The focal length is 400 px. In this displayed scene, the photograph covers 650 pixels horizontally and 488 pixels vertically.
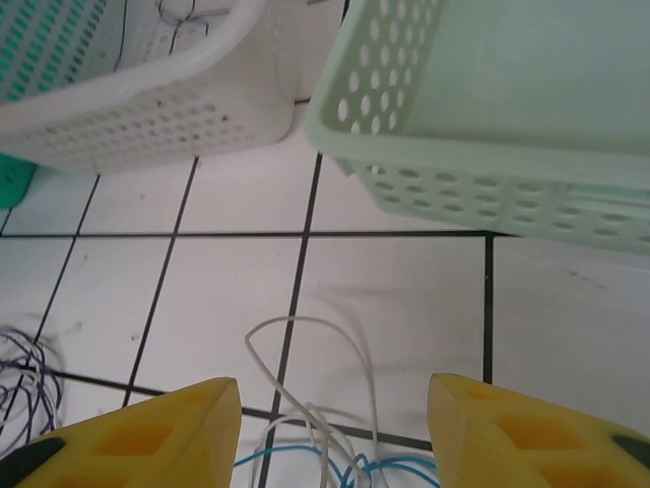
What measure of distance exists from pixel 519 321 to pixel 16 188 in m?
0.403

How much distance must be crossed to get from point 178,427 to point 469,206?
0.483 feet

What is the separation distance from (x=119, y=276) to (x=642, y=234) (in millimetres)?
294

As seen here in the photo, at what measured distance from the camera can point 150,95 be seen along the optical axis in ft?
0.575

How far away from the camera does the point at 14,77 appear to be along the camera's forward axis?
0.301 meters

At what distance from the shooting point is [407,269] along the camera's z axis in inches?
8.08

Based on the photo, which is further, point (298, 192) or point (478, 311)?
point (298, 192)

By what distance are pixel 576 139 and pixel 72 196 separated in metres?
0.361

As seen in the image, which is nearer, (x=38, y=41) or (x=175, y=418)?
(x=175, y=418)

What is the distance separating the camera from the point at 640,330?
0.161 meters

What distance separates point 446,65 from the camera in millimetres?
240

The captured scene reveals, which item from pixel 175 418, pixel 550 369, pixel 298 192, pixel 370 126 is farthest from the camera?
pixel 298 192

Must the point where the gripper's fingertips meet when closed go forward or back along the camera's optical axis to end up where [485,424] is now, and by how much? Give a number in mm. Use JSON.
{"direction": "back", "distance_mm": 27}

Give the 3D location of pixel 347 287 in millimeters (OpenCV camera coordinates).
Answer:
(12, 21, 214)

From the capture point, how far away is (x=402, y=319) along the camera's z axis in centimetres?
19.7

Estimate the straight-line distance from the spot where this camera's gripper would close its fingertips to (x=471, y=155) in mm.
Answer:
84

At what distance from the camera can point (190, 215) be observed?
275mm

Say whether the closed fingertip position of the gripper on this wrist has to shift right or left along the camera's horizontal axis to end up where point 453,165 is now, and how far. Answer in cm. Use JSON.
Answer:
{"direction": "right", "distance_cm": 3.9}

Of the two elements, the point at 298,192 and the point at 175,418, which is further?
the point at 298,192

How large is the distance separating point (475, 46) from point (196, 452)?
0.256 meters

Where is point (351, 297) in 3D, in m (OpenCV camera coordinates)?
(0.014, 0.026, 0.211)

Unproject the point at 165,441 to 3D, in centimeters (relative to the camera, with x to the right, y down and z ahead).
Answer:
(-2.5, 3.1, 6.3)

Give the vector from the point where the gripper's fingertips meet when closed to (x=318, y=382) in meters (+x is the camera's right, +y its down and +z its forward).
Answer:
(-0.005, 0.033, 0.107)

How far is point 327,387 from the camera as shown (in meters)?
0.198

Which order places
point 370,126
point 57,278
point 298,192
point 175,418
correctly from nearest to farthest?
point 175,418 → point 370,126 → point 298,192 → point 57,278

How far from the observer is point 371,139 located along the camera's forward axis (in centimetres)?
14.1

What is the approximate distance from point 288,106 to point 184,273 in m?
0.126
